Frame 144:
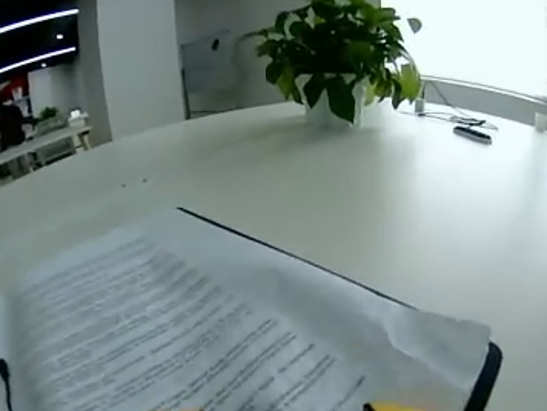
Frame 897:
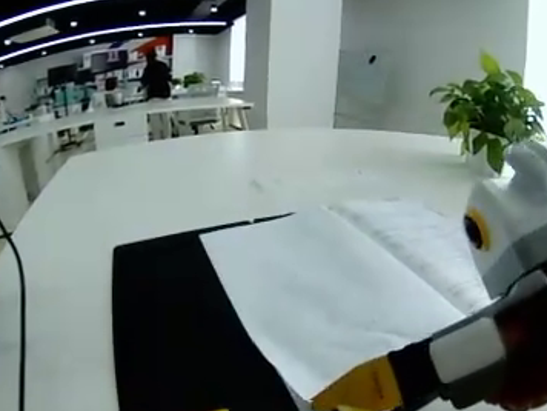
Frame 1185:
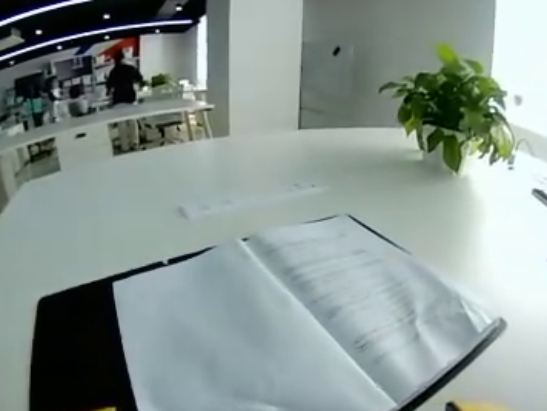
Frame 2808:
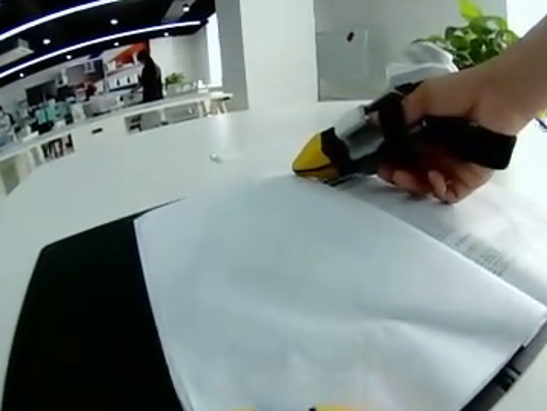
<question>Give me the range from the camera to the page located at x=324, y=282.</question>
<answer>It's roughly 0.182 m from the lens.</answer>
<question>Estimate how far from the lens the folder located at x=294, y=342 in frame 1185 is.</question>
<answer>Somewhere near 0.273 m.</answer>
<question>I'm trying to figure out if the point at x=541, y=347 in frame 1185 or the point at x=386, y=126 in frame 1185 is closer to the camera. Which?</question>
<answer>The point at x=541, y=347 in frame 1185 is nearer the lens.</answer>
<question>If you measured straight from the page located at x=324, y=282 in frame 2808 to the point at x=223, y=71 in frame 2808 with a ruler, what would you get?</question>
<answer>approx 3.217 m</answer>
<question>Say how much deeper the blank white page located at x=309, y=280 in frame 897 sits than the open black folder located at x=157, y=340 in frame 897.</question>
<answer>Approximately 0.075 m.</answer>
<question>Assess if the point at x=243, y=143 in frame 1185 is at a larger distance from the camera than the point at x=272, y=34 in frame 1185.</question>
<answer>no</answer>
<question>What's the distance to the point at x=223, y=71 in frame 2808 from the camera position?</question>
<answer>It's about 3.032 m away.</answer>
